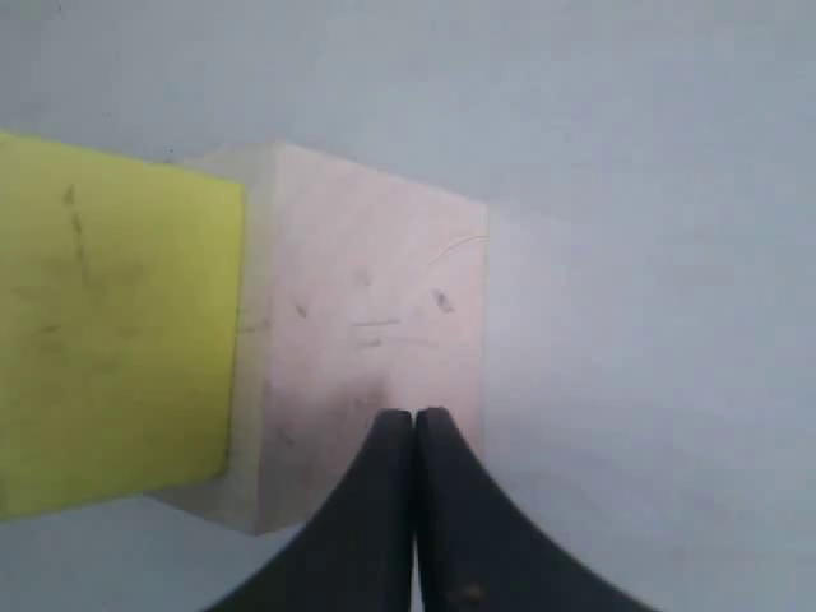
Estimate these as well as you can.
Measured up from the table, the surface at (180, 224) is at 93 mm.
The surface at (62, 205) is 114 mm above the table.
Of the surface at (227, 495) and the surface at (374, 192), the surface at (227, 495) is higher.
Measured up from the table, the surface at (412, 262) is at 35 mm.
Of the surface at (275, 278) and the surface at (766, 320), the surface at (766, 320) is lower.
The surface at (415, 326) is 32 mm above the table.
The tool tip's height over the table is 60 mm.
